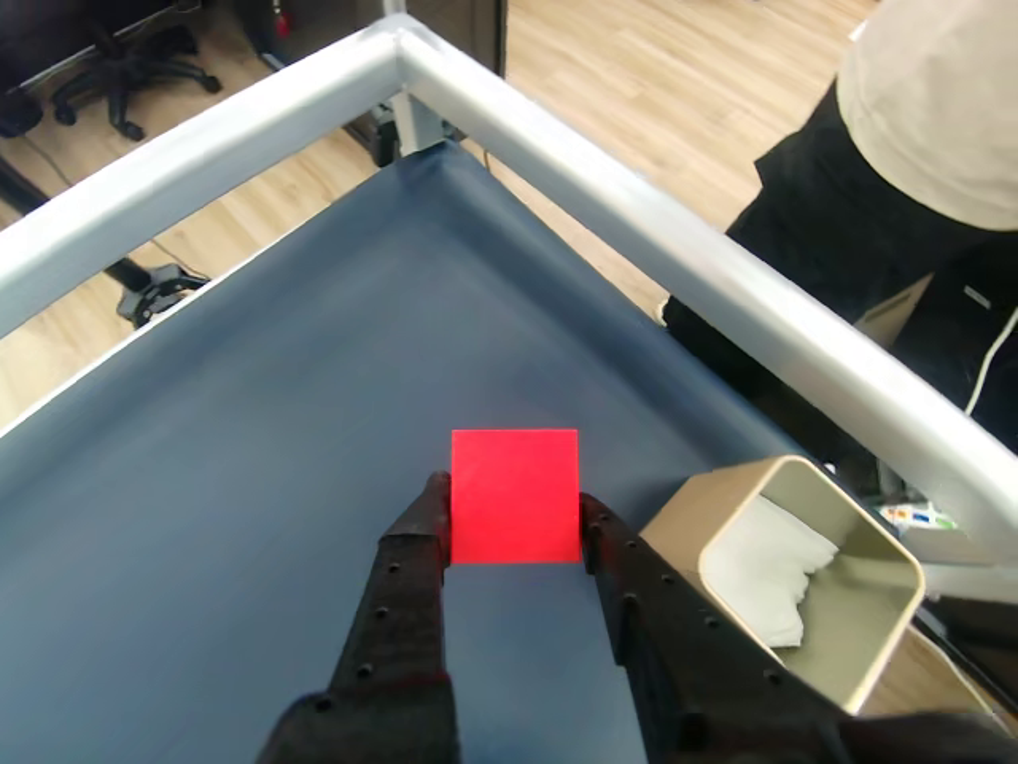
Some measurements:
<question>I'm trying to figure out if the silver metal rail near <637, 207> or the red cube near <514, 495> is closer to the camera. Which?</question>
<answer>The red cube.</answer>
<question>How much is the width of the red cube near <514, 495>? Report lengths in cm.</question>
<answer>Close to 3.9cm.</answer>
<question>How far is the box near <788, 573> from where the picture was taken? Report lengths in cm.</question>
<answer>I'd estimate 20.8cm.</answer>
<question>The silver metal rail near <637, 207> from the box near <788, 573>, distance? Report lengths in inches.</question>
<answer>Straight line: 8.3in.</answer>
